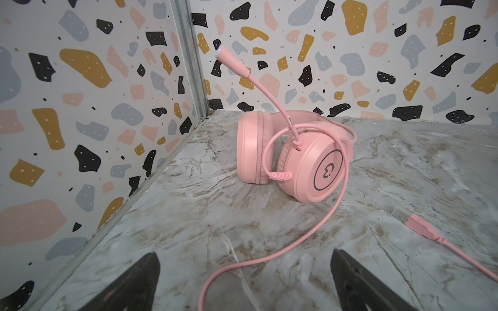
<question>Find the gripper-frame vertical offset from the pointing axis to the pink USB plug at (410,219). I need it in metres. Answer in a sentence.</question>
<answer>The up/down move of the end effector in its own frame that lines it up with the pink USB plug at (410,219) is 0.059 metres down.</answer>
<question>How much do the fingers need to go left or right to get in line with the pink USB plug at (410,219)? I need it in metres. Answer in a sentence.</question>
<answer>Taken left-right from the claw, the pink USB plug at (410,219) is located 0.196 metres to the right.</answer>
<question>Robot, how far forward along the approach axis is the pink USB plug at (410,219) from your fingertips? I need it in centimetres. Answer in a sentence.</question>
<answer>The approach depth from the fingertips to the pink USB plug at (410,219) is about 9.3 centimetres.</answer>
